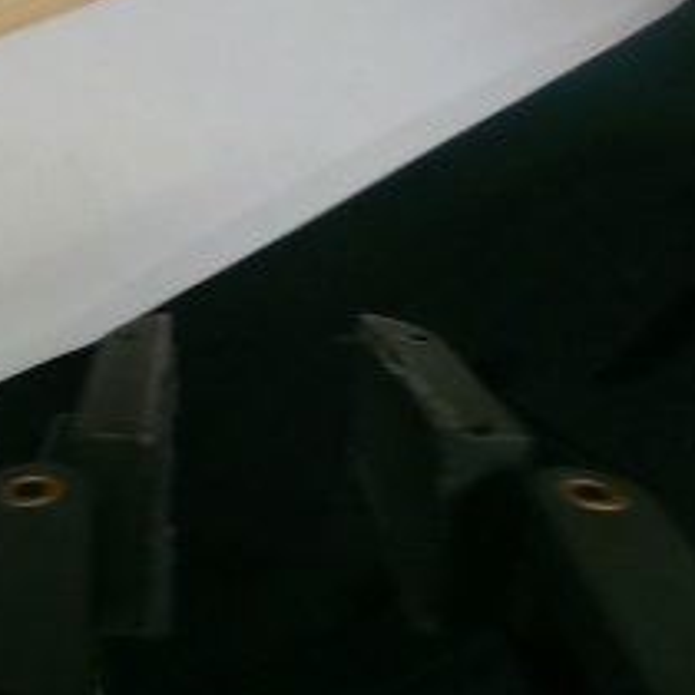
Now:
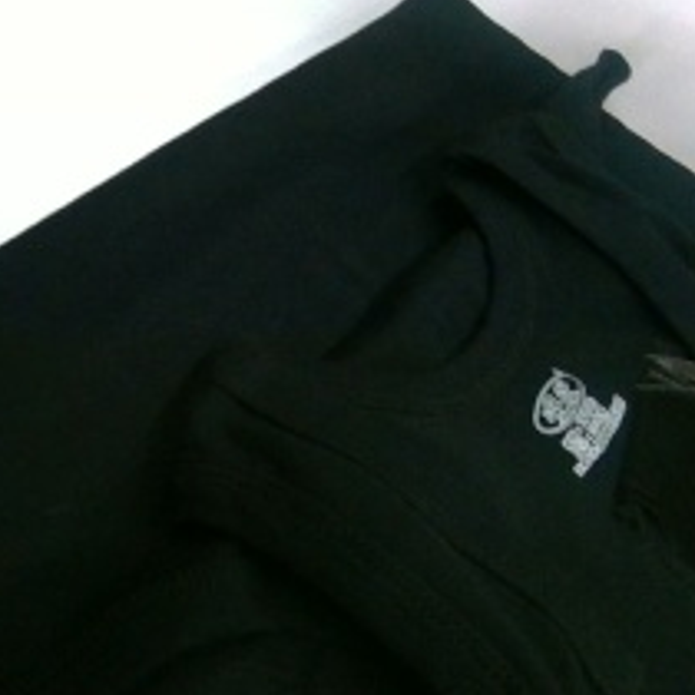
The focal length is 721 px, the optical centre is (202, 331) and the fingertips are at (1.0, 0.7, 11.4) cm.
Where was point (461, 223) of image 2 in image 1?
out of view
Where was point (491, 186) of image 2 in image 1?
out of view
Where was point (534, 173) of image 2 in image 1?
out of view
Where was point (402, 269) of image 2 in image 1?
[686, 291]
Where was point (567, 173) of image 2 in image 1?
out of view
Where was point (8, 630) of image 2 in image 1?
[293, 602]
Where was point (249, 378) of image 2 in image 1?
[534, 392]
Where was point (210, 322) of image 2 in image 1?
[486, 330]
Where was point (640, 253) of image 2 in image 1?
out of view
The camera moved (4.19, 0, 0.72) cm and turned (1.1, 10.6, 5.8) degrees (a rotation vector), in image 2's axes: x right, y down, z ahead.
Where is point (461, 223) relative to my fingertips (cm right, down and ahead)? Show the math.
In image 1: out of view, so can't triangulate
Estimated depth ≈ 26.2 cm
Right of the camera = (x - centre x) * depth / focal length = (461 - 202) * 26.2 / 721 = 9.4 cm
Down from the camera = (y - centre y) * depth / focal length = (223 - 331) * 26.2 / 721 = -3.9 cm
From the fingertips = (right, down, depth) - fingertips = (9.4, -3.9, 26.2) - (1.0, 0.7, 11.4) = (8.4, -4.6, 14.8) cm
Between the fingers? no
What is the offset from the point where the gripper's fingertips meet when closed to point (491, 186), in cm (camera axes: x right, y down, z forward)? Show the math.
In image 1: out of view, so can't triangulate
Estimated depth ≈ 25.9 cm
Right of the camera = (x - centre x) * depth / focal length = (491 - 202) * 25.9 / 721 = 10.4 cm
Down from the camera = (y - centre y) * depth / focal length = (186 - 331) * 25.9 / 721 = -5.2 cm
From the fingertips = (right, down, depth) - fingertips = (10.4, -5.2, 25.9) - (1.0, 0.7, 11.4) = (9.4, -5.9, 14.5) cm
Between the fingers? no
